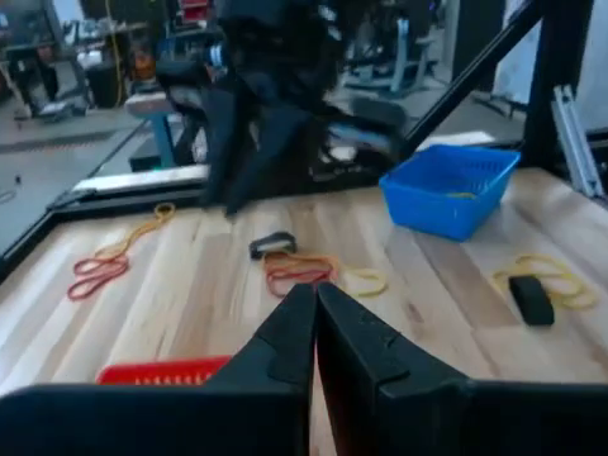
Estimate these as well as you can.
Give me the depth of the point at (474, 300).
14.9 in
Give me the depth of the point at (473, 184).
22.0 in
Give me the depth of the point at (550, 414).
1.4 in
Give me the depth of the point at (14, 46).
184.0 in
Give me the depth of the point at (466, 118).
136.4 in
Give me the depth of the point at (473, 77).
21.6 in
